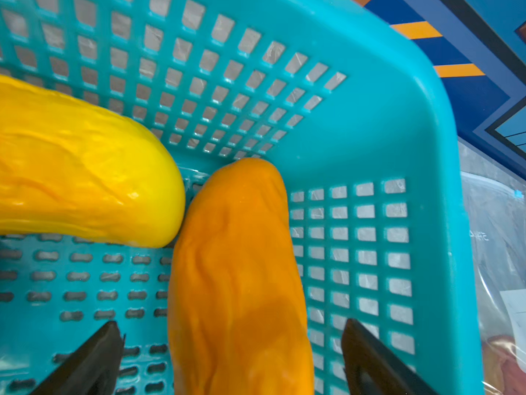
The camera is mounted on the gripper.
[INFO] gripper lateral delta to the yellow mango seen at column 9, row 157: left 73 mm
[INFO] gripper lateral delta to the teal basket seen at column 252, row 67: right 7 mm
[INFO] Up or down in image to aim the jaws at the yellow mango seen at column 9, row 157: up
